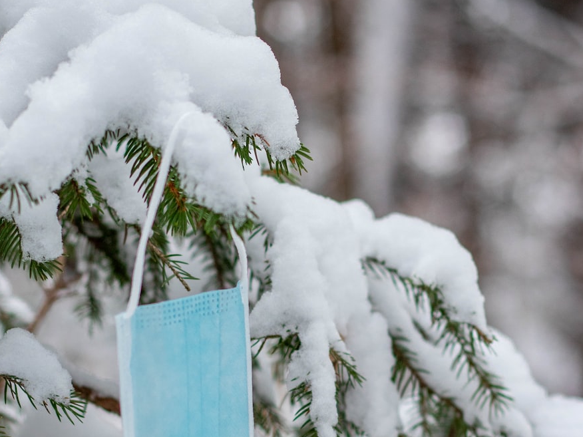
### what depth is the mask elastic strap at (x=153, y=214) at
449 mm

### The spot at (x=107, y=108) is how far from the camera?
448 mm

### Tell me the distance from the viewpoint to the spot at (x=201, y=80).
465 mm

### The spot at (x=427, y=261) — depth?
599 mm

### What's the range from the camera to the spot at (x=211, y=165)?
439 mm

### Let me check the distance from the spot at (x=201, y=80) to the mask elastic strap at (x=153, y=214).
61 mm

